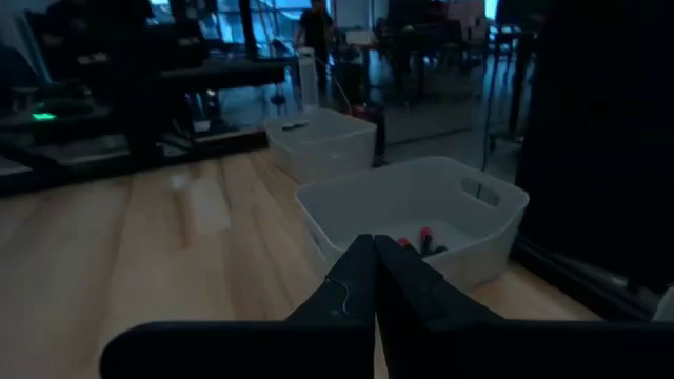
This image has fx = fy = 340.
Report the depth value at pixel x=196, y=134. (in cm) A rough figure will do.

82

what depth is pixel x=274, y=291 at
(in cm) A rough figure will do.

33

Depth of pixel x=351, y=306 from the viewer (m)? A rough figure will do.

0.06

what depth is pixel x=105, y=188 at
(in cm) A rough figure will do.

59

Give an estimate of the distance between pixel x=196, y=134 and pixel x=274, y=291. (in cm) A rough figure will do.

61

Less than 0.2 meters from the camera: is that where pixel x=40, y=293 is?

No

